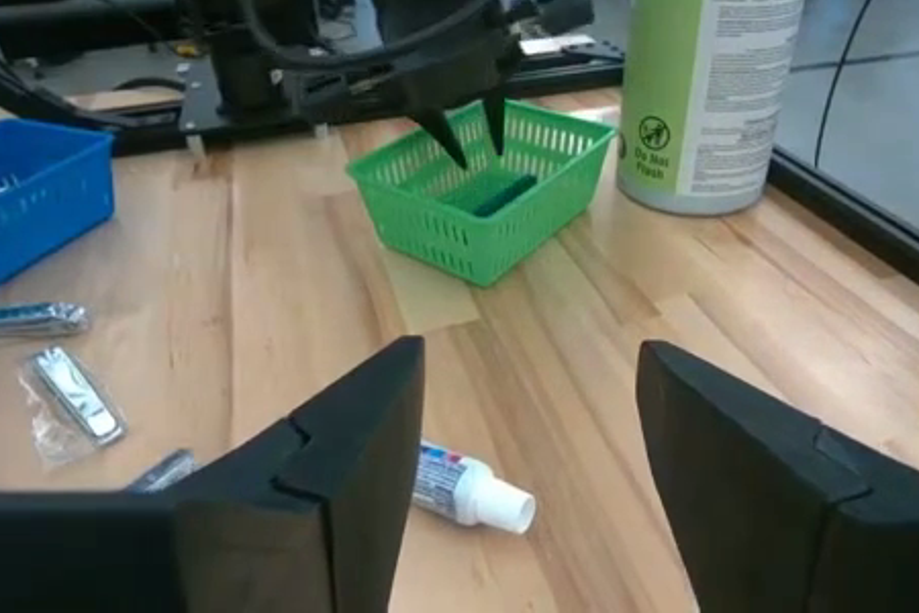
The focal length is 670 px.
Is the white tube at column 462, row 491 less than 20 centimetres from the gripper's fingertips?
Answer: yes
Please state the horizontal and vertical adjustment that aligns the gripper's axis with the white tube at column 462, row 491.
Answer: 1.8 centimetres to the left, 11.9 centimetres down
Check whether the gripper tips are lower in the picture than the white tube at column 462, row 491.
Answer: no
